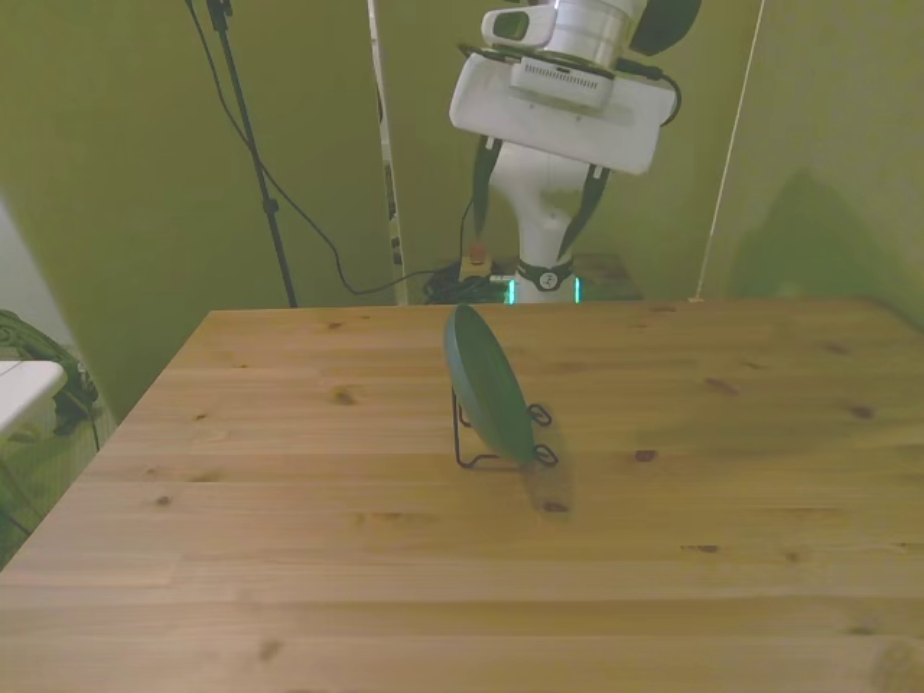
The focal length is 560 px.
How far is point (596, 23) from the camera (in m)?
0.480
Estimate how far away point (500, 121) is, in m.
0.538
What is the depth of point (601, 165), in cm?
53.9
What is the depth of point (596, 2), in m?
0.474
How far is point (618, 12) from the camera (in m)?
0.482
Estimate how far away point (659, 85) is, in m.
0.517
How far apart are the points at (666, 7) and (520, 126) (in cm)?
19.2
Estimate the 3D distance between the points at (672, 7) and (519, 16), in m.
0.171
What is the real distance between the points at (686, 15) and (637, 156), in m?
0.171
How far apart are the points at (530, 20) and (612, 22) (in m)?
0.071
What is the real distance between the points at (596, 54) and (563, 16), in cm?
4.2
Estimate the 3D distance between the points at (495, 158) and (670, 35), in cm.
22.4
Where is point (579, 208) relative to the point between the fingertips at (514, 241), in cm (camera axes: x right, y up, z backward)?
6.1, 2.7, 3.2
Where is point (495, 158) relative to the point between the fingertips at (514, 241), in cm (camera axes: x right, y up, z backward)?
-2.1, 7.7, 3.0
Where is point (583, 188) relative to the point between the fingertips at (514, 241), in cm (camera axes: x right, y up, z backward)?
6.4, 4.5, 3.8
